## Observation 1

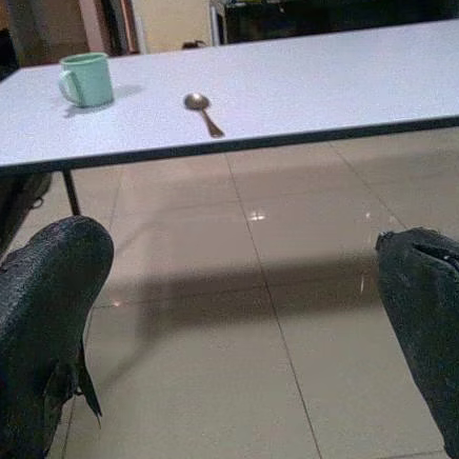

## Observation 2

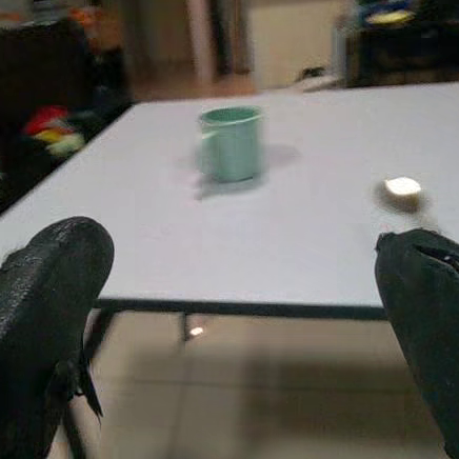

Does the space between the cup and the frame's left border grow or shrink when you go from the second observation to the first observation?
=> Shrink.
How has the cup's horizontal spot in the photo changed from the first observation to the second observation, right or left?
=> Right.
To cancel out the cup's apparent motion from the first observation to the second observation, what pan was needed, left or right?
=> Right.
